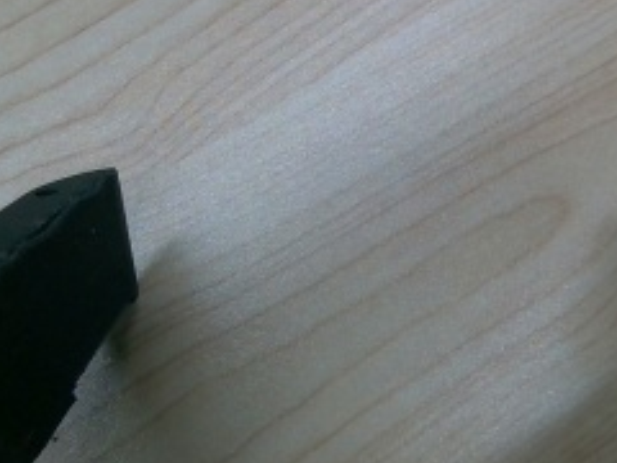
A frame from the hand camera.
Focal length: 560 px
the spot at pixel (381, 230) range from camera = 10.1 cm
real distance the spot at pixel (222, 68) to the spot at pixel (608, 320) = 8.7 cm
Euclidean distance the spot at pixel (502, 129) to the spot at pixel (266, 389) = 6.5 cm
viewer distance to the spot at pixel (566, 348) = 9.1 cm
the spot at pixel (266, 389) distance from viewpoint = 9.4 cm
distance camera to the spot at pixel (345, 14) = 11.7 cm
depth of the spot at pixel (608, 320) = 9.2 cm
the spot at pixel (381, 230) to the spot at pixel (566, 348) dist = 3.8 cm
